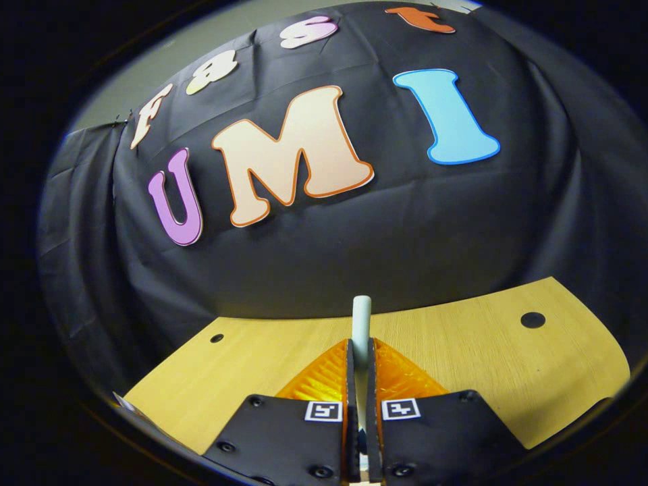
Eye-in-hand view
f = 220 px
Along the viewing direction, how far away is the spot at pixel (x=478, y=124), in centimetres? 30.4
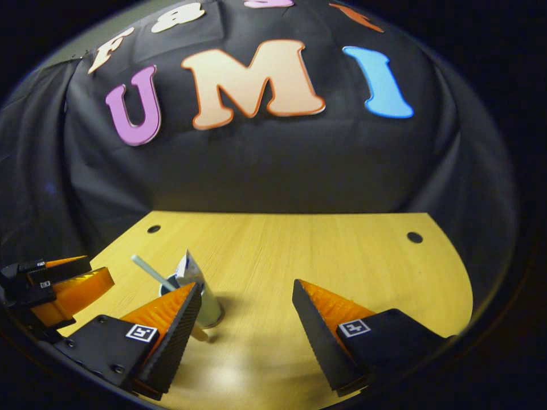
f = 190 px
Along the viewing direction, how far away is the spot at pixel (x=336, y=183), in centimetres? 52.5
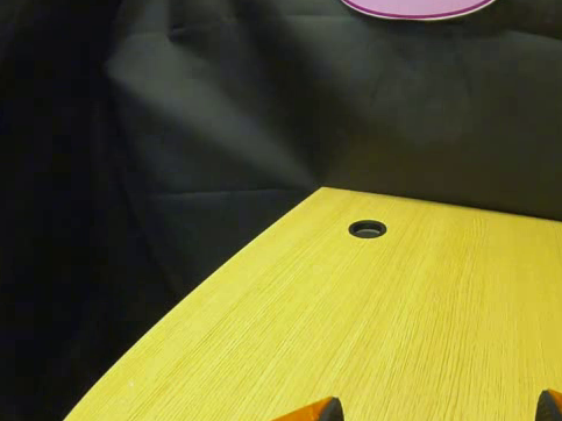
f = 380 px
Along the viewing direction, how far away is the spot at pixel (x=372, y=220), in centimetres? 54.0
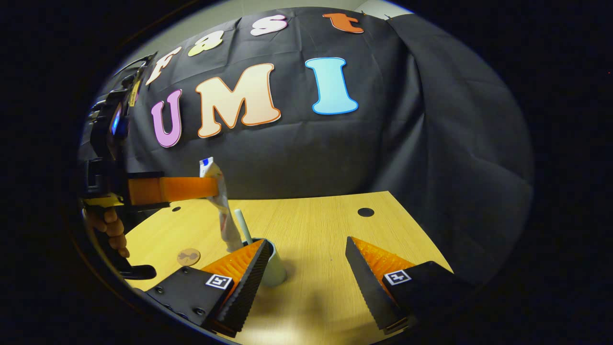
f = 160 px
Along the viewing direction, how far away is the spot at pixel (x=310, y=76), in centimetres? 46.3
